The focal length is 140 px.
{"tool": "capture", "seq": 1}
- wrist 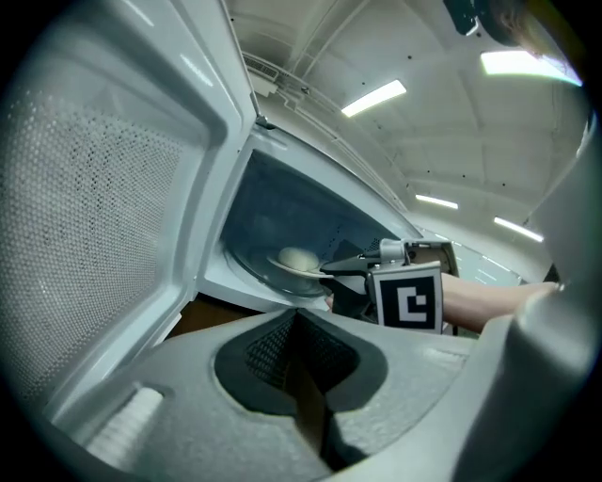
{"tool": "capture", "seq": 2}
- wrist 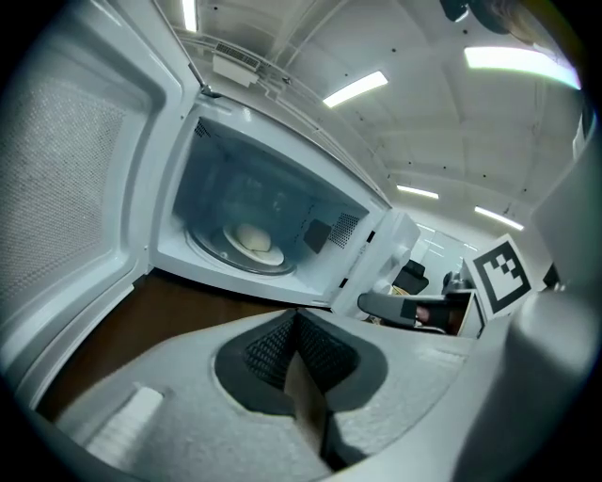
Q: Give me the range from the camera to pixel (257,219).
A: 44 centimetres
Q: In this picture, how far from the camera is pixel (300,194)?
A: 44 centimetres
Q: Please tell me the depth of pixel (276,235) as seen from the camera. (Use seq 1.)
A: 45 centimetres
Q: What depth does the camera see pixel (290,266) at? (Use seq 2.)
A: 30 centimetres
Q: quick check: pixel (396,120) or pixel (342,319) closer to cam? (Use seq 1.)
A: pixel (342,319)
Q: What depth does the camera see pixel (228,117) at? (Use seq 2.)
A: 12 centimetres
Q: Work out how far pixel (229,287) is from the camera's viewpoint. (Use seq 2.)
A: 19 centimetres
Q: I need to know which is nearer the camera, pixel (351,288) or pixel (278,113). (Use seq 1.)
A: pixel (351,288)
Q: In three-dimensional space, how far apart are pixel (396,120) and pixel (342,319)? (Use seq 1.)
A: 407 centimetres
